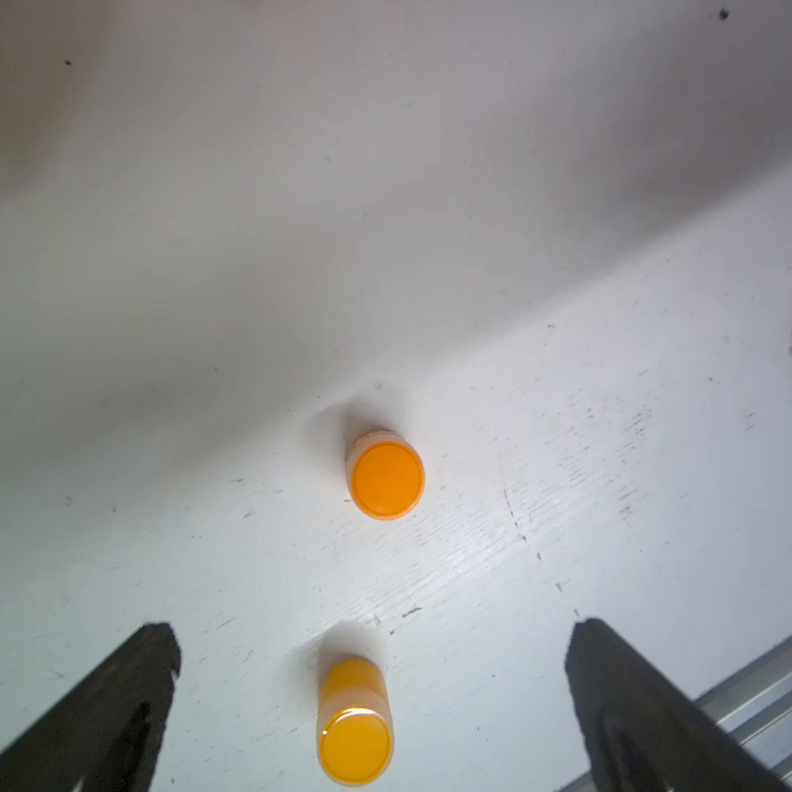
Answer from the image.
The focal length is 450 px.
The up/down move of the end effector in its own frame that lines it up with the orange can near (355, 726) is 11.4cm down.
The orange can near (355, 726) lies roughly 12.3cm from the fingertips.
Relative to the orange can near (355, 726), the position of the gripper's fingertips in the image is higher.
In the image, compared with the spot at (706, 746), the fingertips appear higher.
